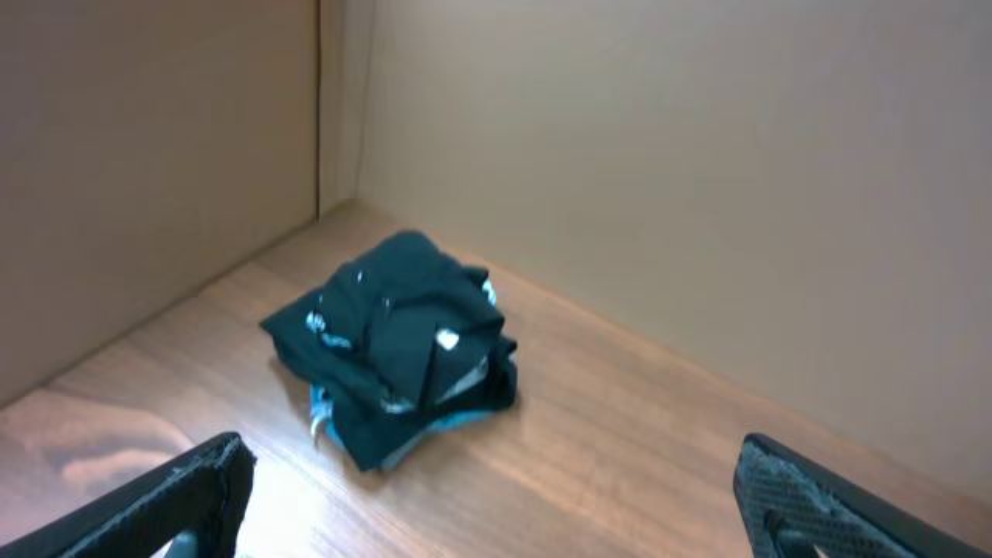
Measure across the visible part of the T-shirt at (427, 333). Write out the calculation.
Real span: about 25.2 cm
Opposite edges: (311, 393), (495, 298)
Span in the image = sqrt((495 - 311)^2 + (393 - 298)^2) = 207 px
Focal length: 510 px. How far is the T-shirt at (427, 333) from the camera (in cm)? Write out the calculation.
Depth = focal length * real span / span in the image = 510 * 25.2 / 207 = 62.1 cm
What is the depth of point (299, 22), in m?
0.728
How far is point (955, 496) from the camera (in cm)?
78.0
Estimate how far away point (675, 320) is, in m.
0.857
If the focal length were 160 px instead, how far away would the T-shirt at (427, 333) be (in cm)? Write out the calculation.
Depth = focal length * real span / span in the image = 160 * 25.2 / 207 = 19.5 cm
